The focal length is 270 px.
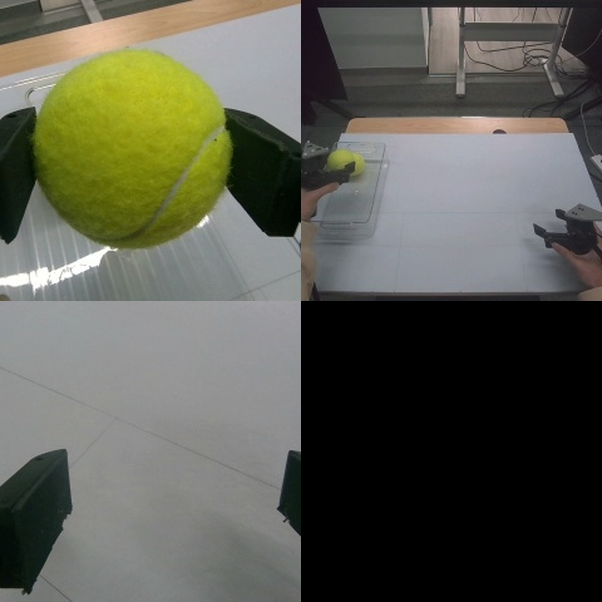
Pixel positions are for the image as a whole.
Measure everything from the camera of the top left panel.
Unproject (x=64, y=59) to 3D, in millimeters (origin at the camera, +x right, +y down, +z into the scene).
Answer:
(-121, -128, 369)

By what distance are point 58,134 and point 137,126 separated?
26 mm

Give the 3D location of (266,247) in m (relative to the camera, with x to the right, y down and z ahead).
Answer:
(0.090, 0.077, 0.228)

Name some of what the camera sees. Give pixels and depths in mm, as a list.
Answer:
- yellow tennis ball (130, 147): 77 mm

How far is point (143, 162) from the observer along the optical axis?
0.078 m

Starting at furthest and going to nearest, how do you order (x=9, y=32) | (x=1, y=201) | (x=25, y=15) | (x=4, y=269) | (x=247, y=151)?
(x=25, y=15), (x=9, y=32), (x=4, y=269), (x=247, y=151), (x=1, y=201)

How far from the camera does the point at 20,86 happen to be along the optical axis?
12.10 inches

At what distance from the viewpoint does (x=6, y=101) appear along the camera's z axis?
29.3cm

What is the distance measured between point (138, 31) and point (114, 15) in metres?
1.350

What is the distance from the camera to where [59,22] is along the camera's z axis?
1.523 metres

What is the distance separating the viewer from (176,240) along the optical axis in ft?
0.730

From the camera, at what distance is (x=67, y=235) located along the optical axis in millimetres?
214

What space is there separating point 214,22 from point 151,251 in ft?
1.212

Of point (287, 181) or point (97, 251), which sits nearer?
point (287, 181)

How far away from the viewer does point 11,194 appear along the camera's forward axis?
77 millimetres

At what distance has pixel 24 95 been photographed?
0.297 metres

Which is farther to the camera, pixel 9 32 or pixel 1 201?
pixel 9 32

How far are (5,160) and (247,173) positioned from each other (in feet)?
0.254
